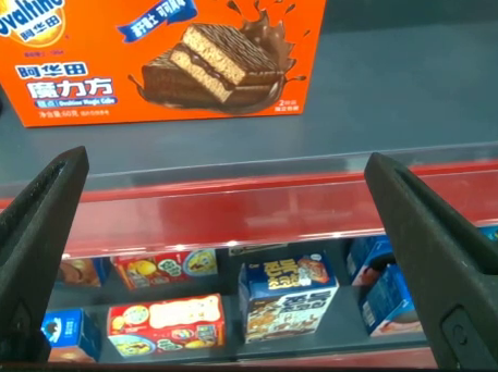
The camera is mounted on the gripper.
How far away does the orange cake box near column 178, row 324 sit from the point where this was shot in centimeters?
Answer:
Roughly 42.3 cm
